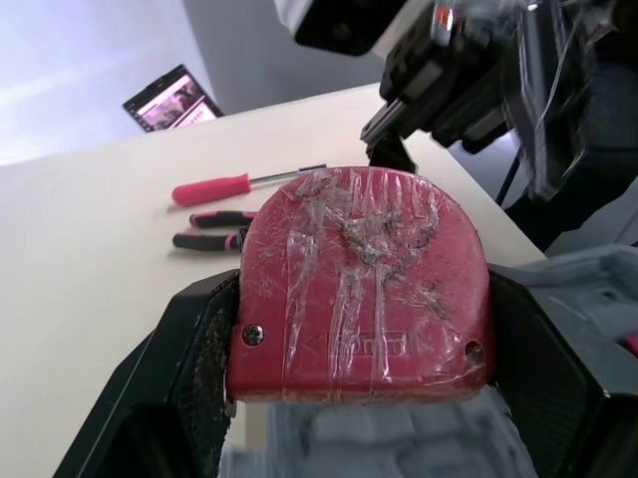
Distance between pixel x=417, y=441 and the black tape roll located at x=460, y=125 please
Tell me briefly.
I can't tell, because I don't see any black tape roll.
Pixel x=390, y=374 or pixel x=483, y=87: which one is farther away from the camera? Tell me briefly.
pixel x=483, y=87
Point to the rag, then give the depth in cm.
There isn't a rag in this view.
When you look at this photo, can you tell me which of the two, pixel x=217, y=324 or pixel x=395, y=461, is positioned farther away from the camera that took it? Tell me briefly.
Pixel x=395, y=461 is the farther one.
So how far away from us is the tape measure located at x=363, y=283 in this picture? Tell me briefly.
8.7 cm, roughly.
